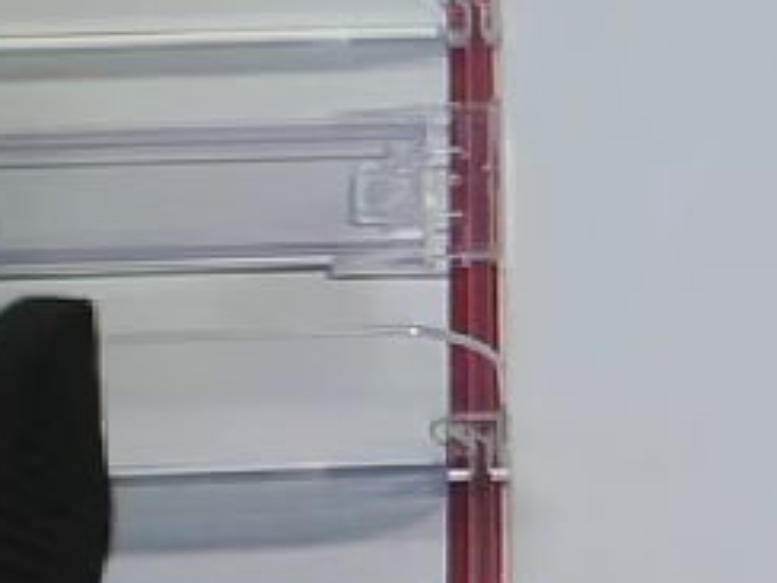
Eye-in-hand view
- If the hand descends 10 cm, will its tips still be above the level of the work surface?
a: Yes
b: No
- a
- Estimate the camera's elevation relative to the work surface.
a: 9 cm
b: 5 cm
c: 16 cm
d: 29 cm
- d
